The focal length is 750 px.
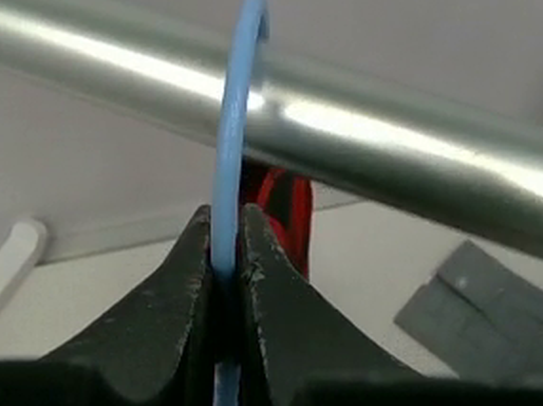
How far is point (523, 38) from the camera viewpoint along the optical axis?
0.656 metres

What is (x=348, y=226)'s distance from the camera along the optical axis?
2.390ft

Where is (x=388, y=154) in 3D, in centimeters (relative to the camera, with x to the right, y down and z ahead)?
(1.8, -0.7, 11.3)

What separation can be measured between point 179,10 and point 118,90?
428mm

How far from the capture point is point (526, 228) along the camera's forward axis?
0.368ft

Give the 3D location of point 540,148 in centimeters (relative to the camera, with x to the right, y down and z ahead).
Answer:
(4.0, -0.8, 11.1)

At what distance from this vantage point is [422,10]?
1.944 ft

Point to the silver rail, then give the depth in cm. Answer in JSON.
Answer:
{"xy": [19, 27], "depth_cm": 12.3}

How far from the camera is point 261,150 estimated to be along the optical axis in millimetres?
119

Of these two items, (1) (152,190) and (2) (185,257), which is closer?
(2) (185,257)

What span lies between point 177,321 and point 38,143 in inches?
21.60

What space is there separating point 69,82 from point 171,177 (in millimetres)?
566

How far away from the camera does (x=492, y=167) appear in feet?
0.363

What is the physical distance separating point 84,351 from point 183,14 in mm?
480

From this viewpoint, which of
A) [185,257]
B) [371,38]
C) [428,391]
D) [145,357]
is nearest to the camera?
[428,391]

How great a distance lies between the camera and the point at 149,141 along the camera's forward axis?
63.8cm

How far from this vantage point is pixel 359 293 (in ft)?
2.263

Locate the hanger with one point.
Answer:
[234,105]

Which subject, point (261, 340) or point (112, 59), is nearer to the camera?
point (261, 340)
